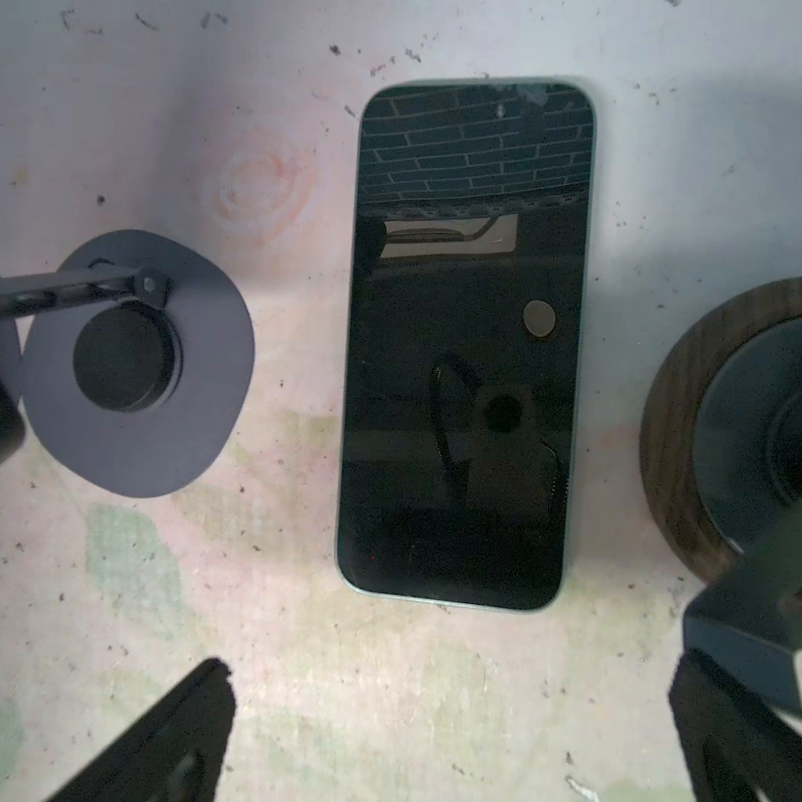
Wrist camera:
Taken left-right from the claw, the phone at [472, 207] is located 10 millimetres to the right.
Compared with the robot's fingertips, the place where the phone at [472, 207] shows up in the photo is higher.
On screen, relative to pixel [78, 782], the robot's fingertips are higher.
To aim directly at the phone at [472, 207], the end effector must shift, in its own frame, up.
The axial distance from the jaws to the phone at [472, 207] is 87 millimetres.
